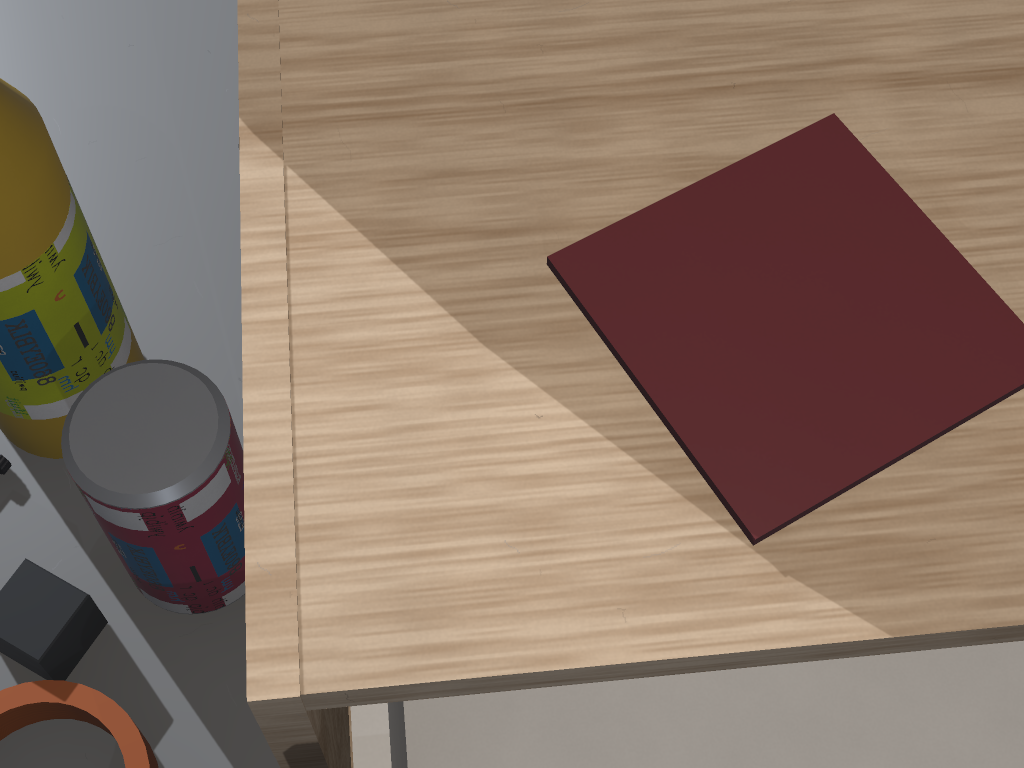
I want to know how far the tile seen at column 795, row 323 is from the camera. 32.7 centimetres
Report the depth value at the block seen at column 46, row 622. 63.2 centimetres
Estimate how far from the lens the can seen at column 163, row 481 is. 56.9 centimetres
